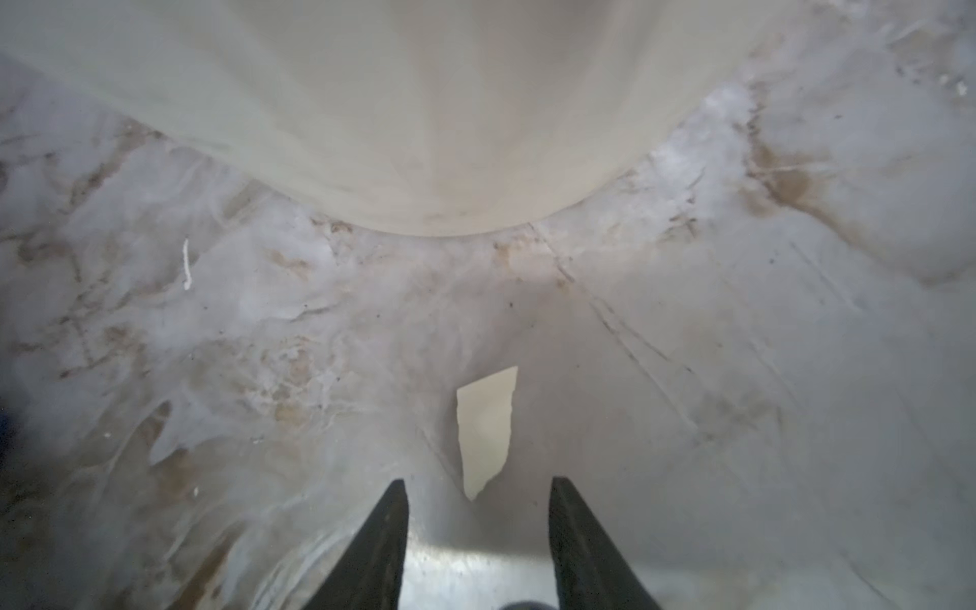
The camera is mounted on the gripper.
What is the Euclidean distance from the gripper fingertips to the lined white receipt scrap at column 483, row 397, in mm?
29 mm.
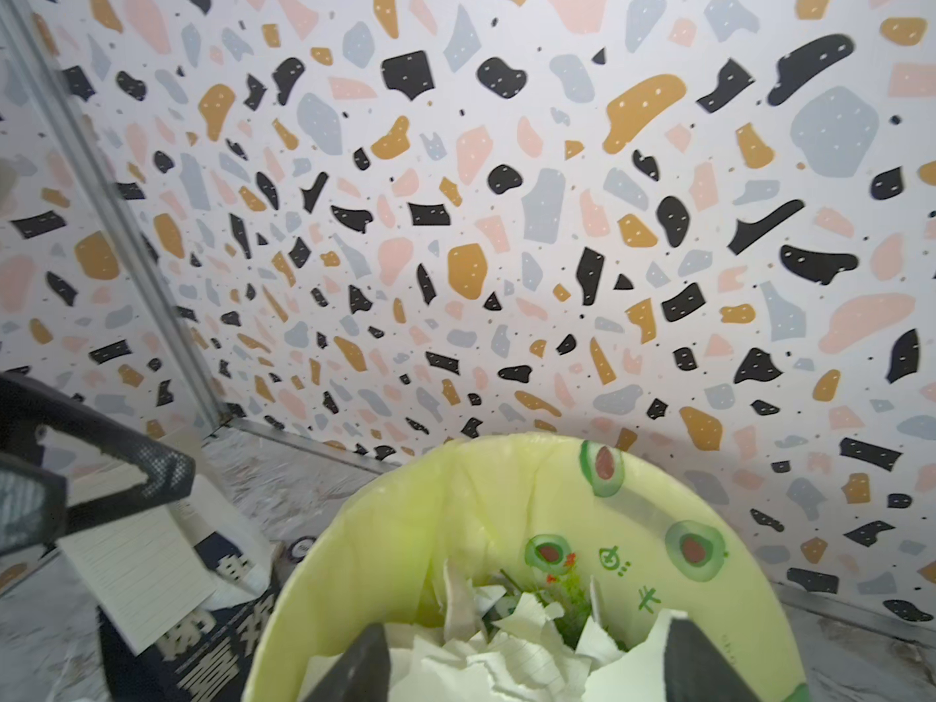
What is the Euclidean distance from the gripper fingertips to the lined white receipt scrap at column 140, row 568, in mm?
431 mm.
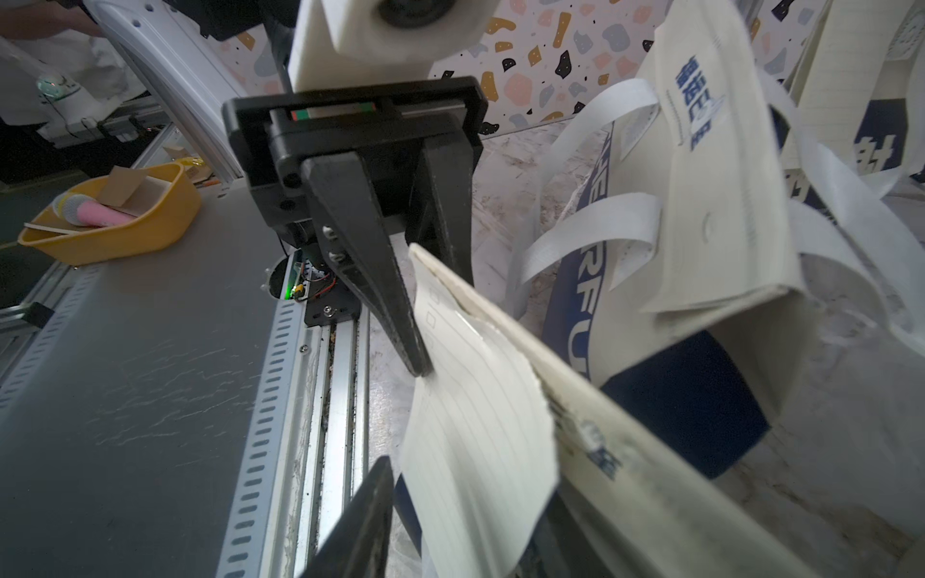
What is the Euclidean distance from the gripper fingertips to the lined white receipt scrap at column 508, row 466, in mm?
21 mm.
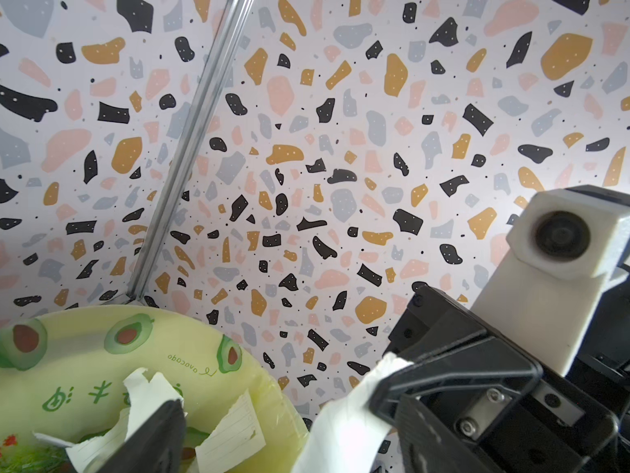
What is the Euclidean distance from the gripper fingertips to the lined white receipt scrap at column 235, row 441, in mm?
207 mm.
